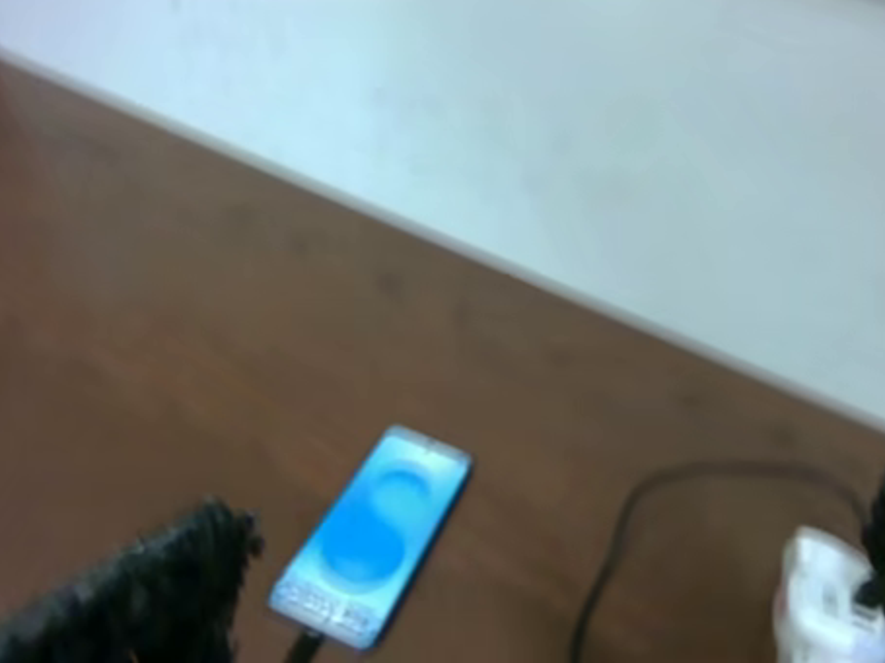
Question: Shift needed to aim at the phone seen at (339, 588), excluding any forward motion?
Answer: left: 124 millimetres and down: 251 millimetres

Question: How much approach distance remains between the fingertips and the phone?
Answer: 213 millimetres

